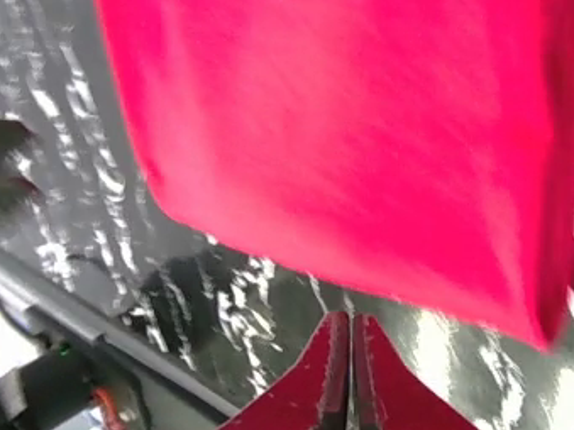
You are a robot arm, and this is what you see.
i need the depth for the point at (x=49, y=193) Around 20.9 inches.
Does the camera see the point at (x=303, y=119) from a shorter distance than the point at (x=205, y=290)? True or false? true
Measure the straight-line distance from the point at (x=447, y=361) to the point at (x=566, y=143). Best guess: 4.8 inches.
